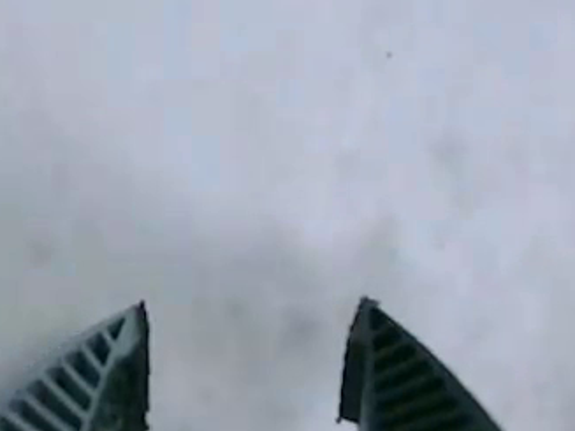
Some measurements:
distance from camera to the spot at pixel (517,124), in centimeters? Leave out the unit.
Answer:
13.8
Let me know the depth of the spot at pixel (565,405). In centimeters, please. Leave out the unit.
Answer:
14.7
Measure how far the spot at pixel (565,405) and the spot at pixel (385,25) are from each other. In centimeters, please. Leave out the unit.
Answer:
7.2
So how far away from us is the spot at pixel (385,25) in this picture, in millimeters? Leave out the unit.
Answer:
132
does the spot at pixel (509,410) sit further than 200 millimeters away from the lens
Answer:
No
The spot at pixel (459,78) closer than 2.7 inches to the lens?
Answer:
No
